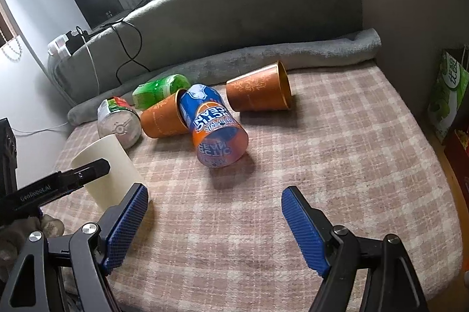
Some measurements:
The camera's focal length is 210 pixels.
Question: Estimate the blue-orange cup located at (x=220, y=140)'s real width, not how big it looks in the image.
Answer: approx. 5 cm

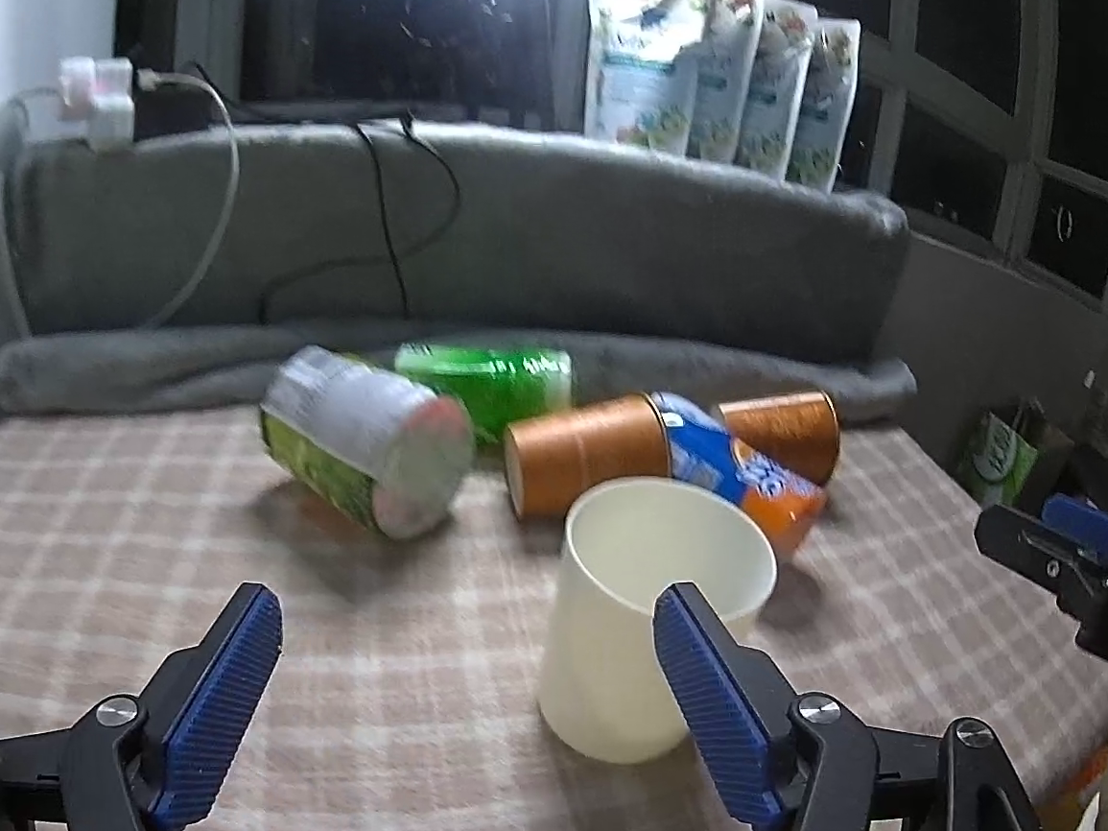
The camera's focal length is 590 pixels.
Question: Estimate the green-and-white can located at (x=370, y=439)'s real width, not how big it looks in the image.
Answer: approx. 7 cm

